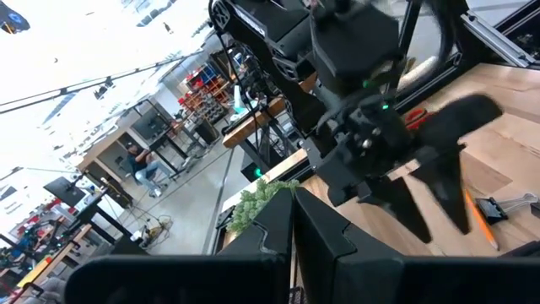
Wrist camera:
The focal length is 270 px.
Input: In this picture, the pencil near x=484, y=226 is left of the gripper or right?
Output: Right.
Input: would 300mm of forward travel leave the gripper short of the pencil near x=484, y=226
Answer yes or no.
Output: No.
